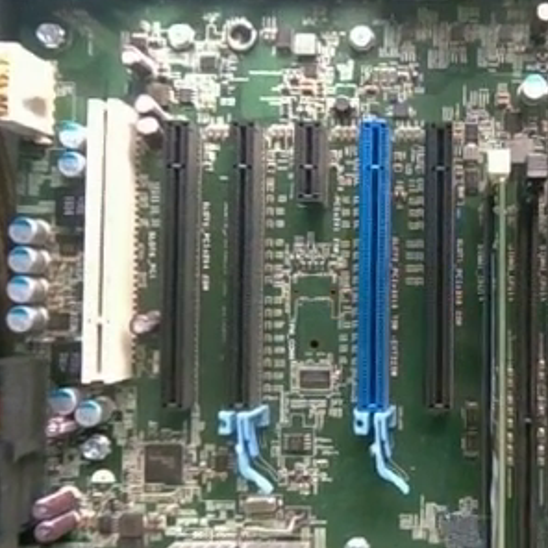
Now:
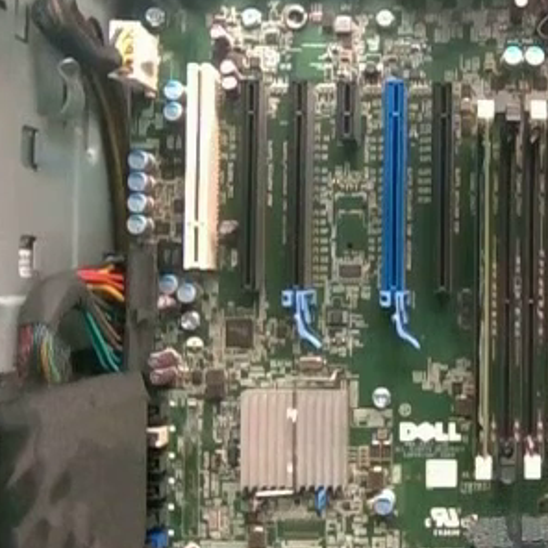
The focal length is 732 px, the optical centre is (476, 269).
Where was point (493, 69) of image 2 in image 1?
[507, 104]
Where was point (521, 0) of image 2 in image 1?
[545, 12]
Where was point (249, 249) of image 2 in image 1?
[174, 352]
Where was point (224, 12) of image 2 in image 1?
[145, 28]
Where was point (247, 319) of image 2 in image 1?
[175, 445]
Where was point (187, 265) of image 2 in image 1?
[87, 378]
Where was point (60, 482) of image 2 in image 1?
out of view
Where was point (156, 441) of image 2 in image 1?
out of view
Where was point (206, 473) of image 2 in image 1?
out of view
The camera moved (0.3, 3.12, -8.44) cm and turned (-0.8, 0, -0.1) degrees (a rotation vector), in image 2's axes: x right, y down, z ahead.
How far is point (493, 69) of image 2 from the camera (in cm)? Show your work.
Match in image 1: (507, 104)
Lens distortion: small
With the camera's turn undone = (507, 104) rotated by (0.8, 0, 0.1) degrees = (507, 93)
Disparity in y = 93 - 69 = 24 px
Pixels from centre = 93 - 269 = -176 px
Depth = (focal length * move down - pixels from centre * move ahead) / disparity = (732 * 3.12 - (-176) * (-8.44)) / 24 = (2283.84 - 1485.44) / 24 = 798.4 / 24 = 33.3 cm
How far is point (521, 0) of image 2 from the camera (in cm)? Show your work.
Match in image 1: (545, 12)
Lens distortion: small
With the camera's turn undone = (545, 12) rotated by (0.8, 0, 0.1) degrees = (546, 1)
Disparity in x = 546 - 521 = 25 px
Pixels from centre = 546 - 476 = 70 px
Depth = (focal length * move right - pixels from centre * move ahead) / disparity = (732 * 0.3 - 70 * (-8.44)) / 25 = (219.6 - (-590.8)) / 25 = 810.4 / 25 = 32.4 cm
